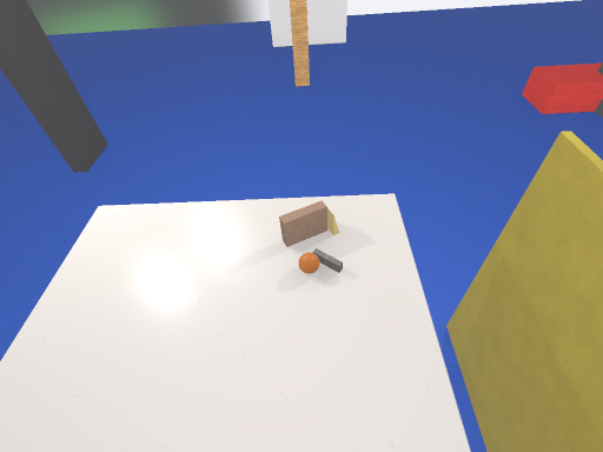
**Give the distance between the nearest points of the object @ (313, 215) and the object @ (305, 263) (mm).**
50 mm

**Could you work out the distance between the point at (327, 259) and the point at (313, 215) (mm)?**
90 mm

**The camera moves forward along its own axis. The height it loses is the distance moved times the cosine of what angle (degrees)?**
43°

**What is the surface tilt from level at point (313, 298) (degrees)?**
0°

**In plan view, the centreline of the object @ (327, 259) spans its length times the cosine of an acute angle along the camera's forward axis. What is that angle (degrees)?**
50°

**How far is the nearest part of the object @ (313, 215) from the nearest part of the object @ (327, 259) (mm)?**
46 mm

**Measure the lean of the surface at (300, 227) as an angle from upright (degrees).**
0°

